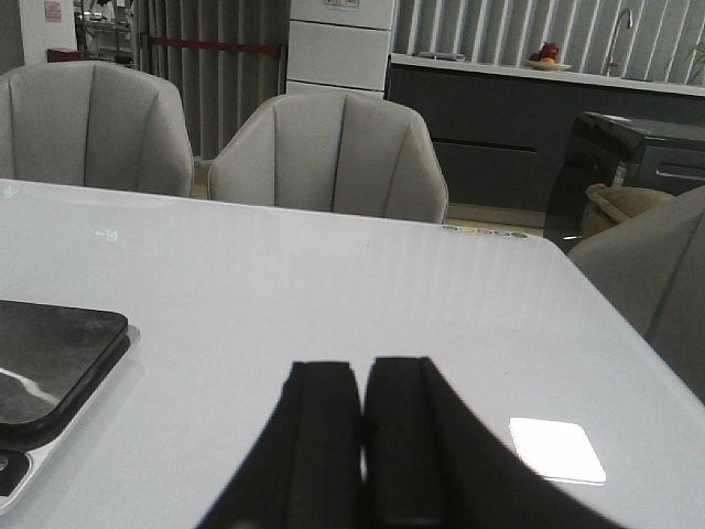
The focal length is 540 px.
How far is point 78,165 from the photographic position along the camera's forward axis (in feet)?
3.828

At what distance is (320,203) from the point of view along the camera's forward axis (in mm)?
1183

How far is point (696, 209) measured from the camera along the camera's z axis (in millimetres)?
749

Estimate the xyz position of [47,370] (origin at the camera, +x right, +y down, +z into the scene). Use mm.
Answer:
(-207, 82, 375)

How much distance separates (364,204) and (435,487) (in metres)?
1.085

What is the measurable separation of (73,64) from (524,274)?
1.020m

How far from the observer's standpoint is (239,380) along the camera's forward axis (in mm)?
450

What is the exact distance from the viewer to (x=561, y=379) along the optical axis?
503mm

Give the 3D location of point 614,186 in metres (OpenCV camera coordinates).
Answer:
(0.844, -0.206, 1.741)

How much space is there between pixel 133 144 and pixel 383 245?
0.646 metres

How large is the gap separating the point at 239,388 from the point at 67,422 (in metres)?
0.129

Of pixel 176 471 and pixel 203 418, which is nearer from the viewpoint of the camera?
pixel 176 471

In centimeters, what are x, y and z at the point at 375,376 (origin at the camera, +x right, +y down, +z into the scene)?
(0.6, 2.8, 12.1)

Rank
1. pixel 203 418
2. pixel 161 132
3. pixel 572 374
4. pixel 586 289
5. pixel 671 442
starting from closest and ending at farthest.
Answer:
1. pixel 203 418
2. pixel 671 442
3. pixel 572 374
4. pixel 586 289
5. pixel 161 132

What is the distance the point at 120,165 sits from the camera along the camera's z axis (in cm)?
114.8

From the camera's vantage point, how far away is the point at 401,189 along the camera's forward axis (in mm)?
1109

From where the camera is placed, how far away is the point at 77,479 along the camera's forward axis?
338 millimetres

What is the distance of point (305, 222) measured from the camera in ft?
2.755

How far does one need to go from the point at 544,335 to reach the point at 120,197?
0.656 metres

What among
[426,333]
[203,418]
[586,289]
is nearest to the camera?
[203,418]

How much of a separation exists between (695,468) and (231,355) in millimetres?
379

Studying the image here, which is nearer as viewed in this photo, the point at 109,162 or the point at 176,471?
the point at 176,471

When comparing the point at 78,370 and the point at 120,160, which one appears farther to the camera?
the point at 120,160
